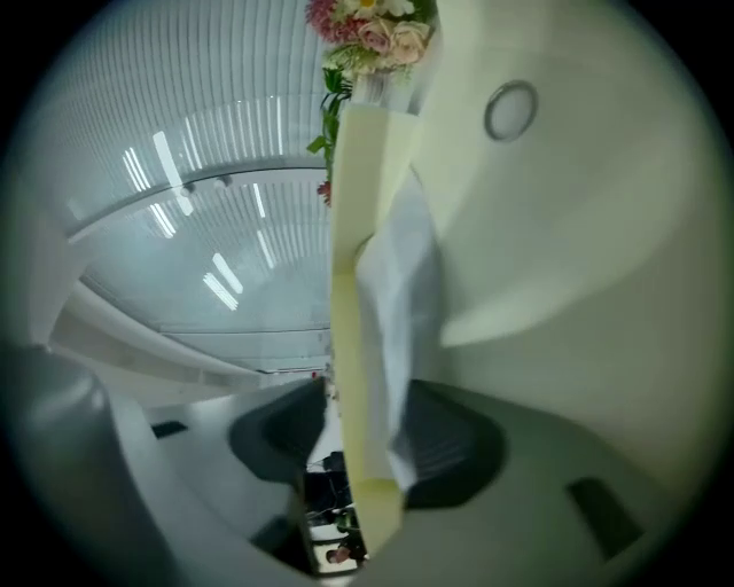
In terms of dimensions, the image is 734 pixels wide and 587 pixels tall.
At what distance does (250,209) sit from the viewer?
411mm

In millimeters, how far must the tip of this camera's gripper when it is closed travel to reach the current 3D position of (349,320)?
98

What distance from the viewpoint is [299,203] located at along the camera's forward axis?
17.22 inches

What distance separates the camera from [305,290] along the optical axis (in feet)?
2.635

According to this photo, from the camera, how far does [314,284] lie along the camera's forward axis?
2.556ft

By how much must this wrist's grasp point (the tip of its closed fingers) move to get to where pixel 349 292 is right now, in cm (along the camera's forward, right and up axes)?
(11.1, -1.6, 5.1)

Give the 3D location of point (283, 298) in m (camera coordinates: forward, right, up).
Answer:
(0.832, -0.424, -0.037)

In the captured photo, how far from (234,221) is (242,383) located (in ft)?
13.138

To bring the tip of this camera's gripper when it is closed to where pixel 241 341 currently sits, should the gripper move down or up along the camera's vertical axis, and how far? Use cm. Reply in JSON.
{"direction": "down", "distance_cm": 38.2}

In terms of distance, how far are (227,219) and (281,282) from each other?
0.357 meters

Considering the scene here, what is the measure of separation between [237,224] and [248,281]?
305 mm

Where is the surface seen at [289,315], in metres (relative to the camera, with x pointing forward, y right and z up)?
(1.010, -0.478, -0.151)

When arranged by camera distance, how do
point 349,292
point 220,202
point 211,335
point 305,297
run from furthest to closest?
1. point 211,335
2. point 305,297
3. point 220,202
4. point 349,292

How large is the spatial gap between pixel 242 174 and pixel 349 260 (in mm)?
393

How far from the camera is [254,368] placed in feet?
8.568

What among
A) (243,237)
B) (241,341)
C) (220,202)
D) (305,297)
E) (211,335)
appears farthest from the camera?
(241,341)

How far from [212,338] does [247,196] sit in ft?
4.623

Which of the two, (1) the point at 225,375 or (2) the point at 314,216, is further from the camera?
(1) the point at 225,375

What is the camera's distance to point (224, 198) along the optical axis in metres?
0.359

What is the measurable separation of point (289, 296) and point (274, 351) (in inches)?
49.25

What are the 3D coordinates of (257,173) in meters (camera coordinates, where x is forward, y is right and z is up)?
(0.333, -0.268, 0.288)

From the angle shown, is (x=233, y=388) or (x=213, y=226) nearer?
(x=213, y=226)

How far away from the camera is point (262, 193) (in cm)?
38.2

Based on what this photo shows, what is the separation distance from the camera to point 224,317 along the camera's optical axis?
0.876 meters

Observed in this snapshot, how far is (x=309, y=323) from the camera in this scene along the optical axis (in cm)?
115.9

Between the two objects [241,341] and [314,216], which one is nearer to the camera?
[314,216]
